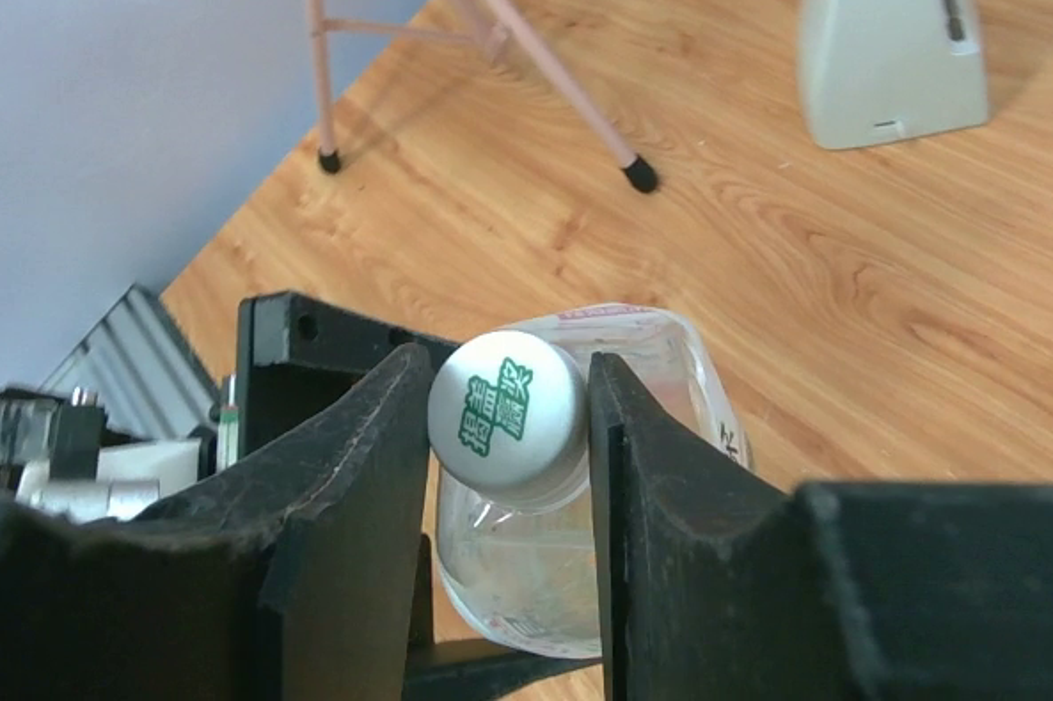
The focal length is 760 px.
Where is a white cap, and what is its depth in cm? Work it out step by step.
Pixel: (506, 403)
Opposite edges: (507, 330), (507, 504)
Apparent span = 504 - 330 = 174 px
True span ≈ 3.1 cm
Distance from the camera = focal length × true span / apparent span = 760 × 3.1 / 174 = 13.5 cm
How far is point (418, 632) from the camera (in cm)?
24.4
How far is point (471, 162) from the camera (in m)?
0.64
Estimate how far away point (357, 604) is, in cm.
8.8
